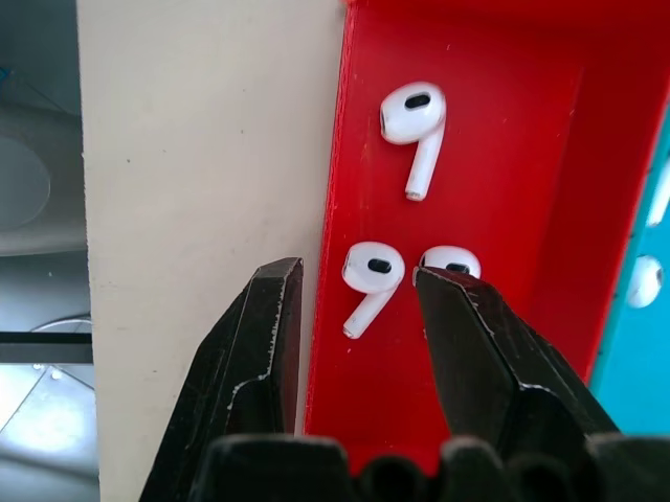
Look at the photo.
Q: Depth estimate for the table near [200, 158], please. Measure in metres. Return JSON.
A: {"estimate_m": 0.117}
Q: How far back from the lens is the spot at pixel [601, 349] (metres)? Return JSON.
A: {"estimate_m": 0.109}
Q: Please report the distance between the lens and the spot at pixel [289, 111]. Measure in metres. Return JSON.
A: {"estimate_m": 0.115}
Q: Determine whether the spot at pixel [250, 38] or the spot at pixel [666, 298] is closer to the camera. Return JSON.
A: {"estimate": "spot at pixel [250, 38]"}
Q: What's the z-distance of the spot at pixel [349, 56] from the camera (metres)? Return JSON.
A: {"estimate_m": 0.110}
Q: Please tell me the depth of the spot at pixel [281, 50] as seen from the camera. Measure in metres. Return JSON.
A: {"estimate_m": 0.112}
